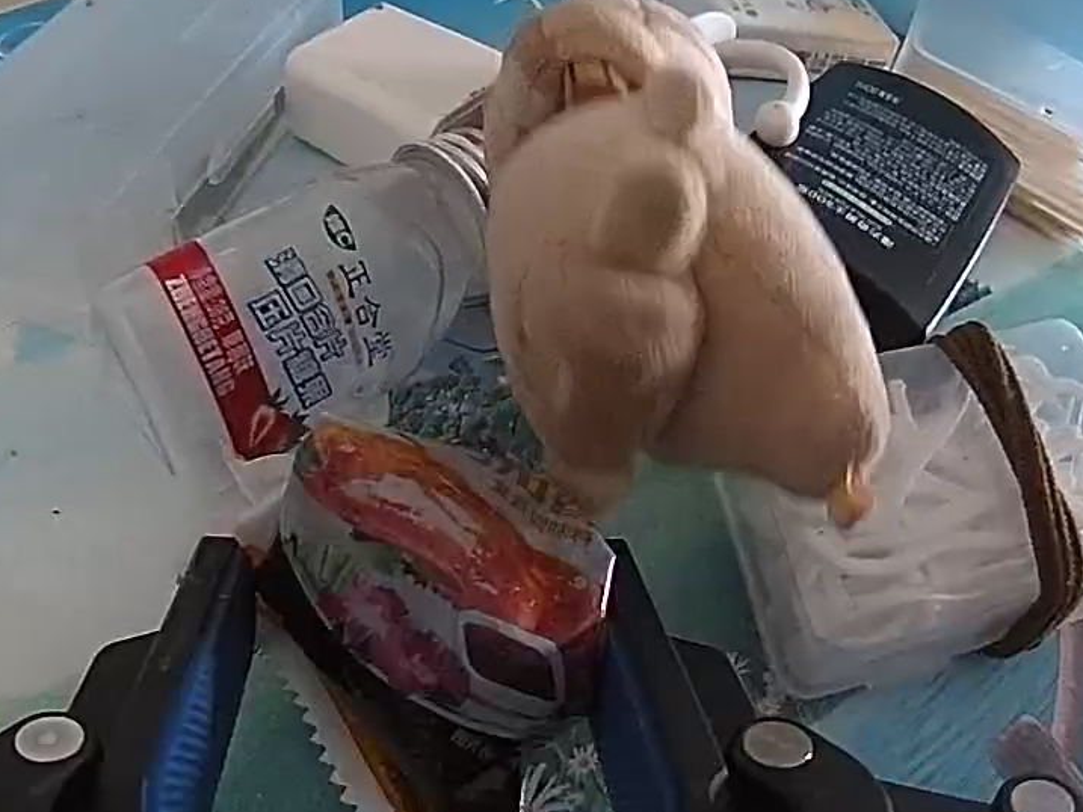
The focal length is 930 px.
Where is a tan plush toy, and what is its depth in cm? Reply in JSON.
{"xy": [672, 304], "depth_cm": 10.0}
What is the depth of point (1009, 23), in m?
0.234
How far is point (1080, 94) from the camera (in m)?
0.211
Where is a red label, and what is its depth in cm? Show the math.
Position in the image: (212, 325)
Endpoints: (169, 252), (273, 452)
Span in the image = √((273 - 169)² + (452 - 252)²) = 225 px
Real span ≈ 3.7 cm
Distance = focal length × real span / span in the image = 930 × 3.7 / 225 = 15.3 cm
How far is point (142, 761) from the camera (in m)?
0.073
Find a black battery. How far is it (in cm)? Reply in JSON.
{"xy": [908, 181], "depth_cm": 18.8}
